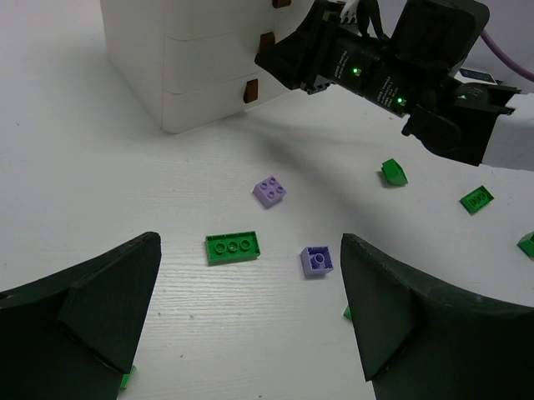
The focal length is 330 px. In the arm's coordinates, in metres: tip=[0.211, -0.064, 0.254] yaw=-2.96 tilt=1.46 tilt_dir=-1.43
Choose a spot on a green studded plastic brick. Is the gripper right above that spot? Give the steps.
Green studded plastic brick: pixel (230, 247)
Where the gripper would land: (187, 336)
Offset right in the image ≈ 0.038 m
Offset up in the image ≈ 0.104 m
Image right, in the arm's axes = (cos(yaw), sin(yaw)) = (cos(-2.96), sin(-2.96)) = (-0.984, -0.181)
Image up, in the arm's axes = (-sin(yaw), cos(yaw)) = (0.181, -0.984)
Move = offset right × image right + offset up × image up = 0.038 × (-0.984, -0.181) + 0.104 × (0.181, -0.984) = (-0.019, -0.109) m
Goal = tip + move = (0.211, -0.064) + (-0.019, -0.109) = (0.192, -0.173) m
Distance to move = √((-0.019)² + (-0.109)²) = 0.111 m
Lined up (within 0.02 m)? 0.111 ≥ 0.02, so no
